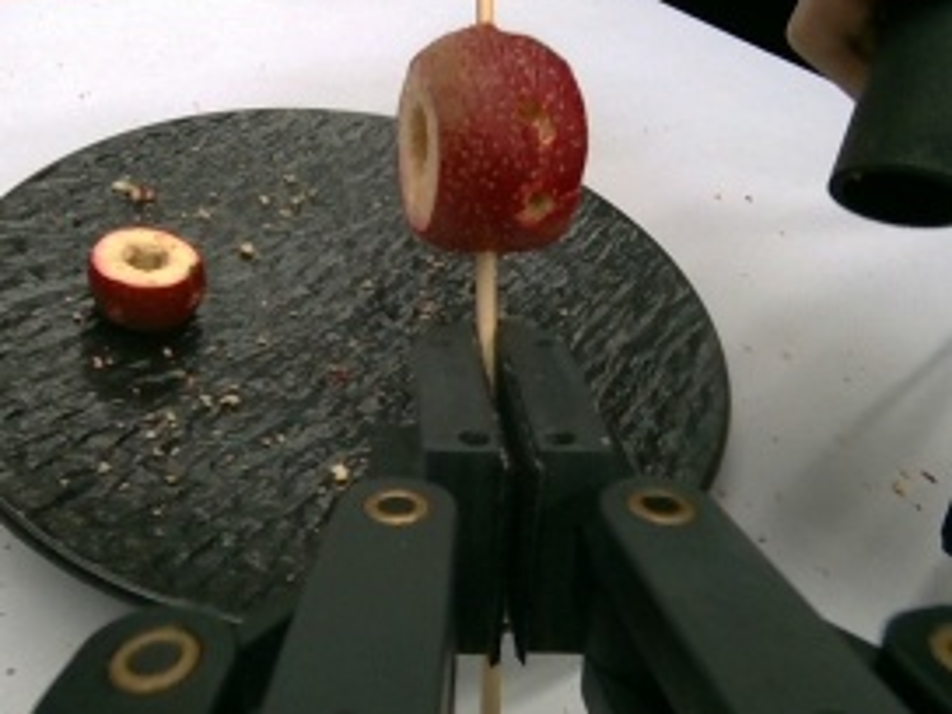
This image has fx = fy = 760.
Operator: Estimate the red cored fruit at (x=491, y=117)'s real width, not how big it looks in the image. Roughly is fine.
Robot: roughly 2 cm
